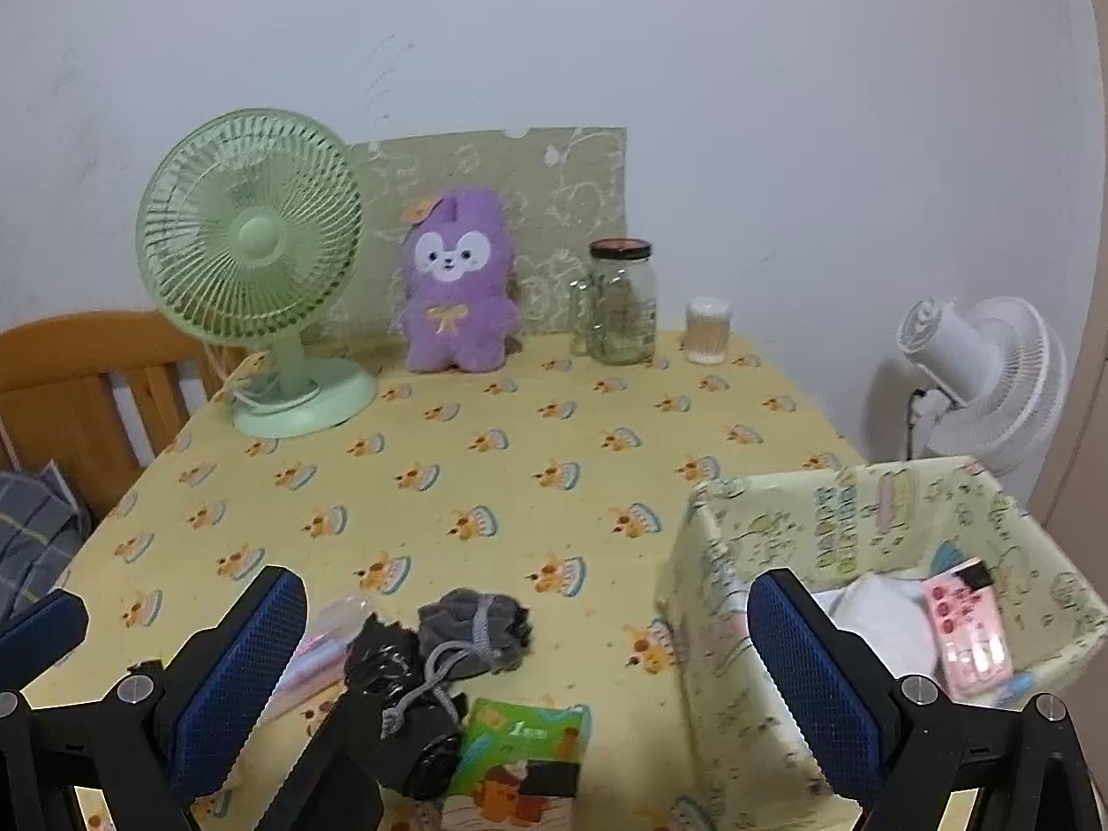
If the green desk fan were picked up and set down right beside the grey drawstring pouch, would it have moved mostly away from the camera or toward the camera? toward the camera
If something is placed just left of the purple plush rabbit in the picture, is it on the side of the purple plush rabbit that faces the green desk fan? yes
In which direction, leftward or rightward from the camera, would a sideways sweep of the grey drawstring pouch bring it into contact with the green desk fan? leftward
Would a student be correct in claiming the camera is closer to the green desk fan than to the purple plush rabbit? yes
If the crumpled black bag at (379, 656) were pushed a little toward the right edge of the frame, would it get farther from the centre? no
